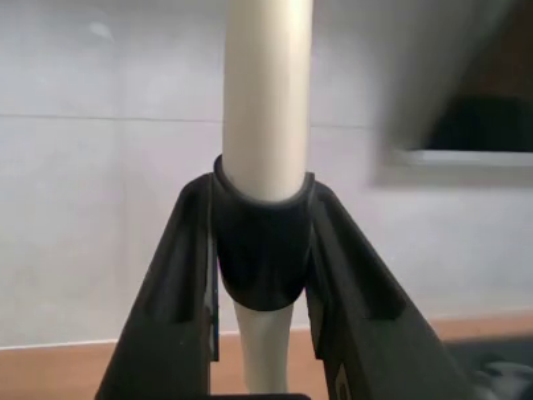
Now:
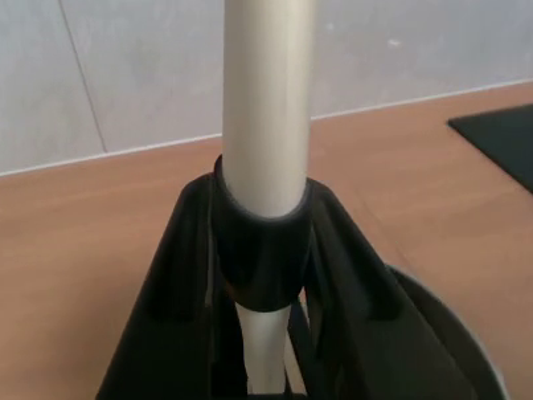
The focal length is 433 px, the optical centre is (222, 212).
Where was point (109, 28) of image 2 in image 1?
[151, 249]
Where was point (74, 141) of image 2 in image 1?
[99, 324]
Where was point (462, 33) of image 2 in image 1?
[410, 278]
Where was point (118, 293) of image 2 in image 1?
out of view
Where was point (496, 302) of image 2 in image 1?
out of view
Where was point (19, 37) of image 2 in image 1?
[82, 247]
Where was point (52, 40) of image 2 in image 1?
[106, 252]
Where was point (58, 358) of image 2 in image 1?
out of view
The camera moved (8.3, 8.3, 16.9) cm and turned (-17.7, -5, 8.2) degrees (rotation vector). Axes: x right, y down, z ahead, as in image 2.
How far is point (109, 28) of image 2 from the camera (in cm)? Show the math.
Same point in image 1: (151, 249)
Lens distortion: small
Corrected for the turn = (151, 249) rotated by (17.7, 5, -8.2) degrees = (185, 121)
Shift in y = 121 - 28 = 93 px
Pixels from centre = 121 - 212 = -91 px
Depth = (focal length · move down - pixels from centre · move ahead) / shift = (433 · 8.3 - (-91) · 16.9) / 93 = (3593.9 - (-1537.9)) / 93 = 5131.8 / 93 = 55.2 cm
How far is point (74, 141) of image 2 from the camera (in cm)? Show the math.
Same point in image 1: (99, 324)
Lens distortion: small
Corrected for the turn = (99, 324) rotated by (17.7, 5, -8.2) degrees = (150, 200)
Shift in x = 150 - 74 = 76 px
Pixels from centre = 150 - 222 = -72 px
Depth = (focal length · move right - pixels from centre · move ahead) / shift = (433 · 8.3 - (-72) · 16.9) / 76 = (3593.9 - (-1216.8)) / 76 = 4810.7 / 76 = 63.3 cm
